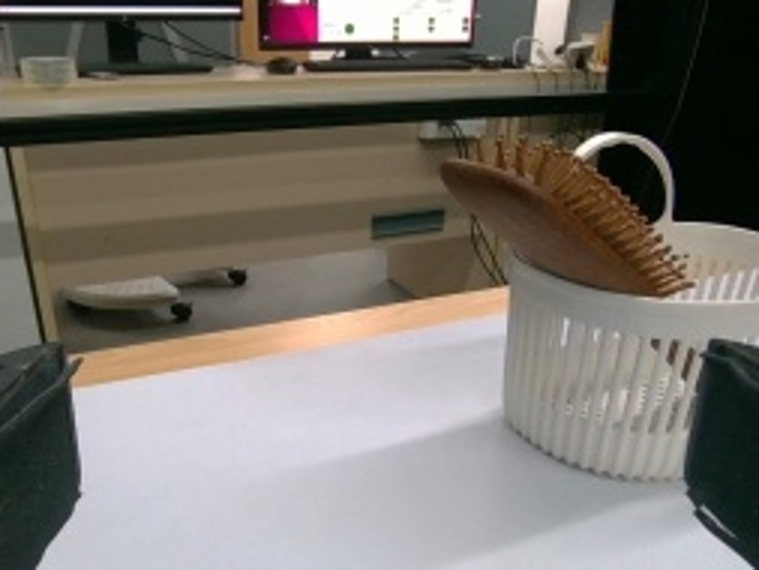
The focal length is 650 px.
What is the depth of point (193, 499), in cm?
31.8
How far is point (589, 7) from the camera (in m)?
4.277
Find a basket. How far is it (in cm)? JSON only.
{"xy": [601, 361], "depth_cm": 30.5}
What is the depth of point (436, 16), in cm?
179.4
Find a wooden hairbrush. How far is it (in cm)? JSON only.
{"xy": [568, 220], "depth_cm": 26.1}
